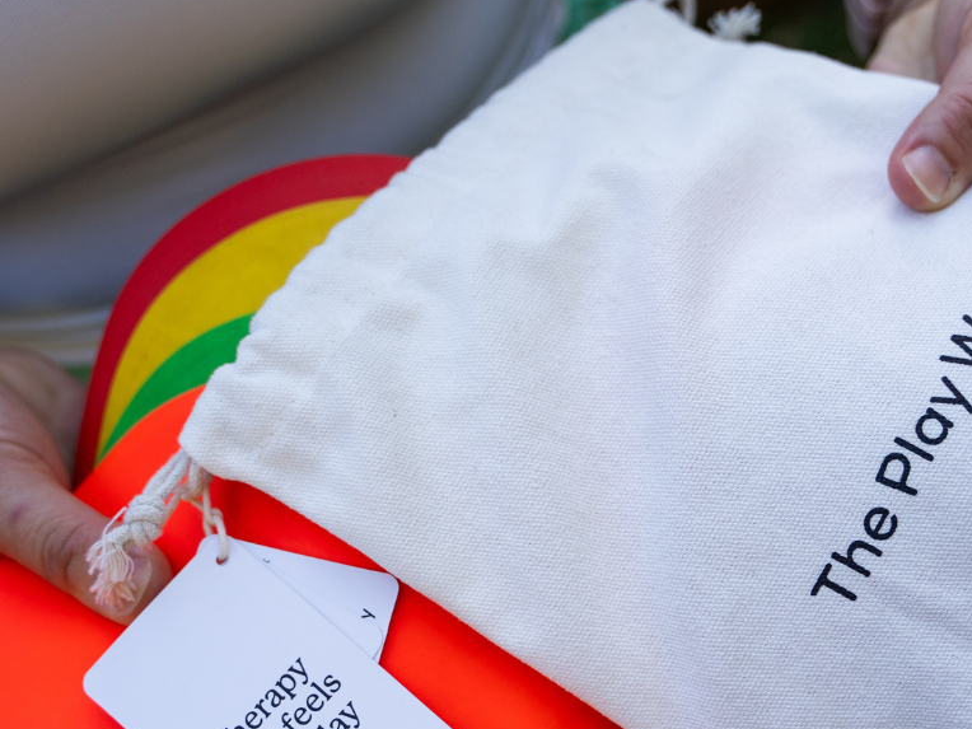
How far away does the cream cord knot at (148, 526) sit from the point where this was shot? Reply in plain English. I'd say 347 mm.
